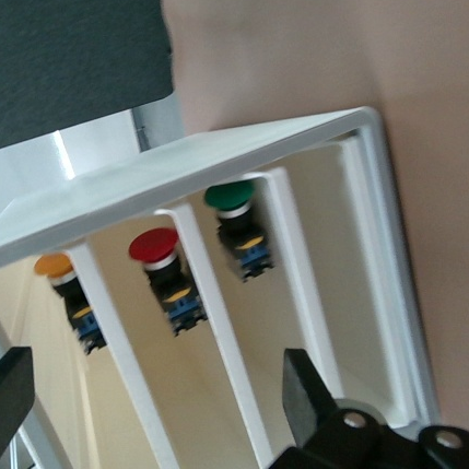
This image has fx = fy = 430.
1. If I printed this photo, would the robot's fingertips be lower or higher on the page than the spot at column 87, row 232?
The robot's fingertips are lower in the photo.
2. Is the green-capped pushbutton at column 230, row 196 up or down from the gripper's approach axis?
Move the gripper up.
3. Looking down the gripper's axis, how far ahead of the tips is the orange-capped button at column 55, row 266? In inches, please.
Approx. 5.3 in.
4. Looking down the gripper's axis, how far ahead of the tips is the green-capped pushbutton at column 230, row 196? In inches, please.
Approx. 6.0 in.
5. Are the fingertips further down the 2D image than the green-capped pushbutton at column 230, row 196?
Yes.
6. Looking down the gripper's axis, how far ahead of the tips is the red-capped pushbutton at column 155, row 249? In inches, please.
Approx. 5.6 in.
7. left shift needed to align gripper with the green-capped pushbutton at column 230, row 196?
no
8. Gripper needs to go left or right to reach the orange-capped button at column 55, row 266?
left
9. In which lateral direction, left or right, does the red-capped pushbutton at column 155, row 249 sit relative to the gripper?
For the red-capped pushbutton at column 155, row 249, it's left.
